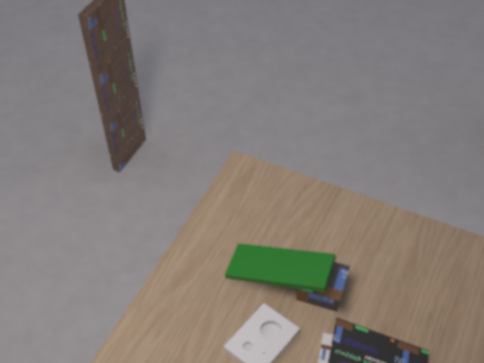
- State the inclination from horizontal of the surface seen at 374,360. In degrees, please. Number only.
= 14
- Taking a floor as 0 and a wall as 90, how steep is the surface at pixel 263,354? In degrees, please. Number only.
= 0
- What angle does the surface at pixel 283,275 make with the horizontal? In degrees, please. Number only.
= 16
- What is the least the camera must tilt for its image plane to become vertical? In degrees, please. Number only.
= 48
